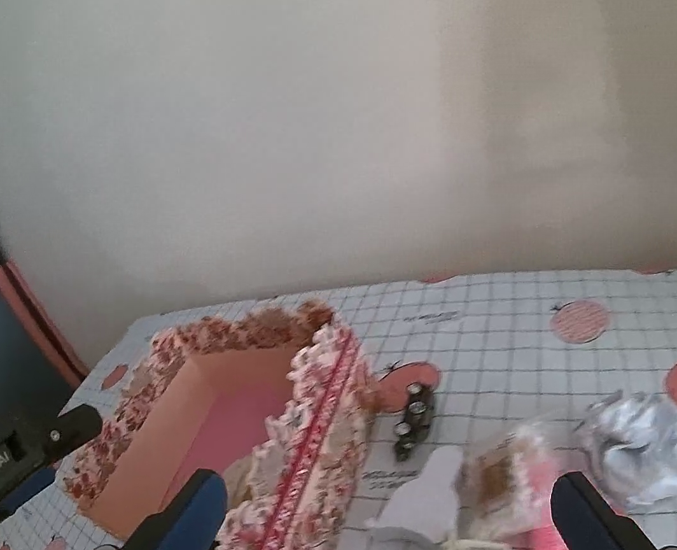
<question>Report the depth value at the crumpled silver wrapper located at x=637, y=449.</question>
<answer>approximately 18.2 cm</answer>
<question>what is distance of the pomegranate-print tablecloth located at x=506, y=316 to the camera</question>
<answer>approximately 41.4 cm</answer>
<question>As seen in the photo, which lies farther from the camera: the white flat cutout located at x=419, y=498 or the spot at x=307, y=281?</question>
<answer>the spot at x=307, y=281</answer>
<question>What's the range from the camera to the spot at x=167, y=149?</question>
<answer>approximately 65.3 cm</answer>
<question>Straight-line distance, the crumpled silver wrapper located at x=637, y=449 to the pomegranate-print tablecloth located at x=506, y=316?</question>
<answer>approximately 24.1 cm</answer>
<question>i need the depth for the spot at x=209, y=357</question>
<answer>approximately 42.8 cm</answer>
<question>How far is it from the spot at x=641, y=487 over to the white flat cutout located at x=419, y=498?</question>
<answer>approximately 16.1 cm</answer>
